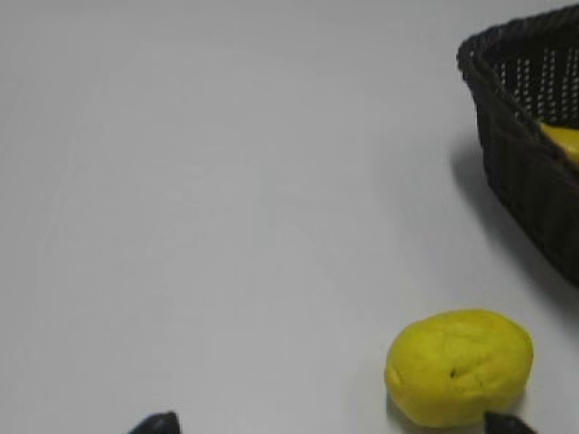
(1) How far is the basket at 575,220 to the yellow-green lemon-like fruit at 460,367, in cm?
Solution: 11.5 cm
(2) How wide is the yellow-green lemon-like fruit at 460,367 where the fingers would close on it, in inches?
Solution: 3.0 in
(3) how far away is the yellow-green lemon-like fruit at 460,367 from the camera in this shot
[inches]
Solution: 12.8 in
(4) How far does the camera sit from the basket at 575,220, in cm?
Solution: 36.3 cm
